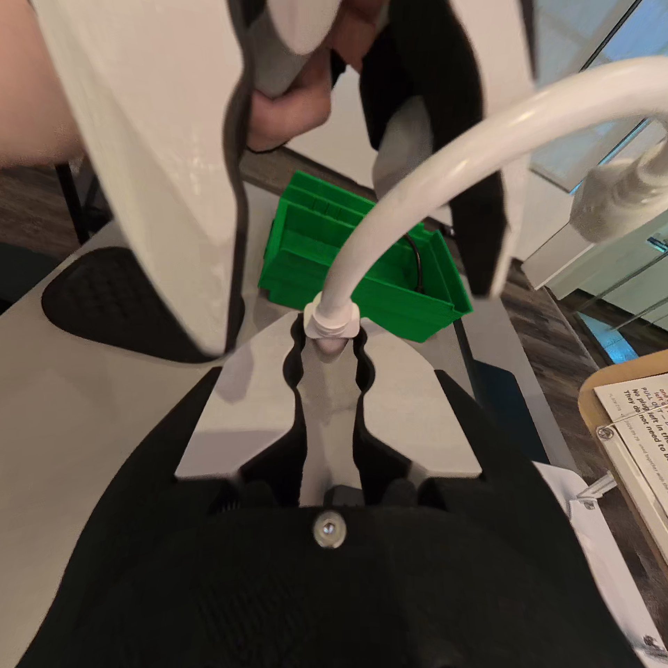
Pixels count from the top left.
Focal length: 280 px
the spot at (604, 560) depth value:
13.9 in
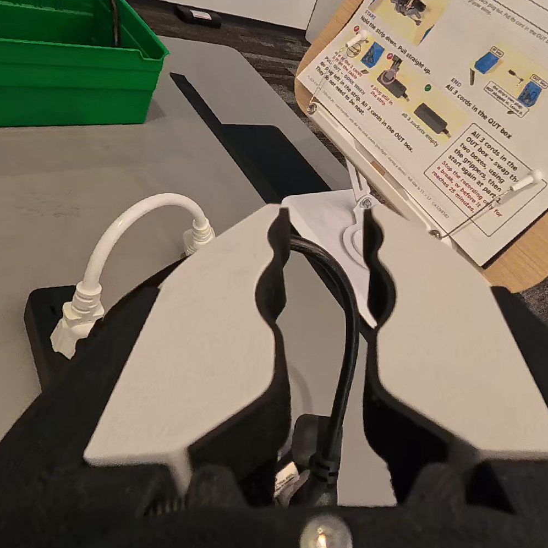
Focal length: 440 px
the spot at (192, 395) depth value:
3.0 in
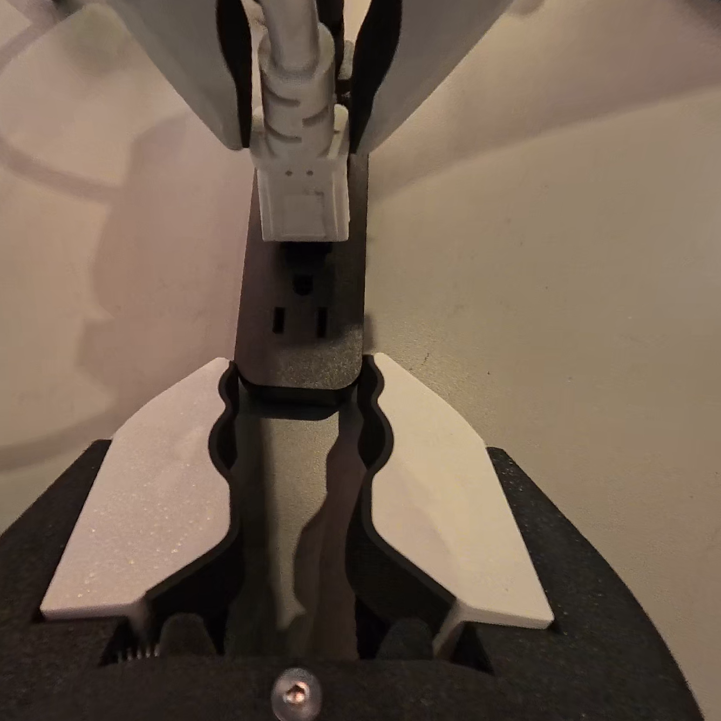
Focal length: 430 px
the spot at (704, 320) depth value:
6.9 in
